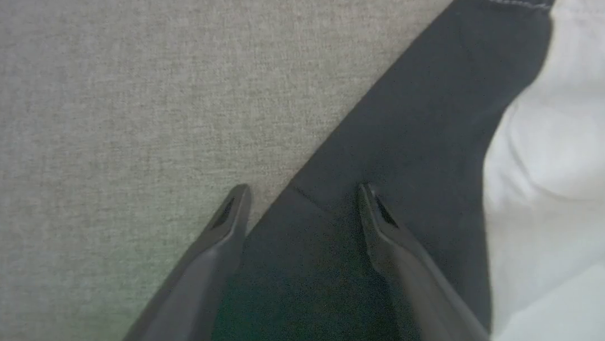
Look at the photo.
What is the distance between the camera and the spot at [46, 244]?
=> 9.8 cm
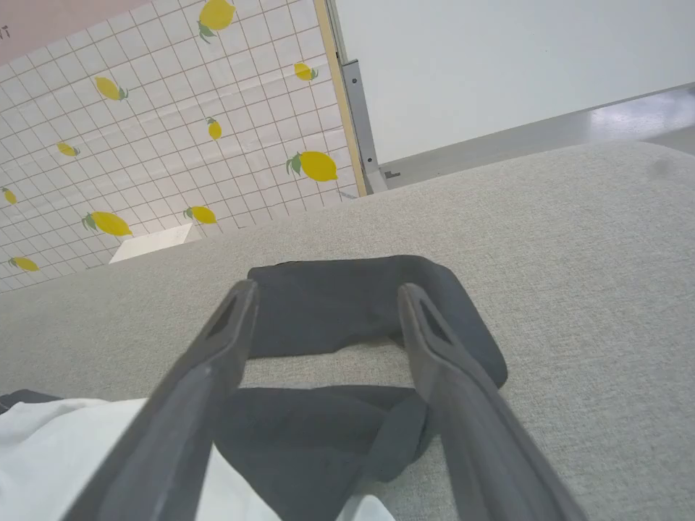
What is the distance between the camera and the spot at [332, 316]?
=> 24.7 cm
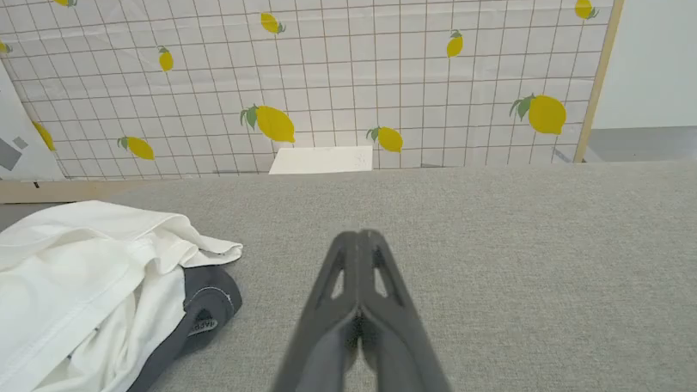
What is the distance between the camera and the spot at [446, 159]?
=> 93.5 cm
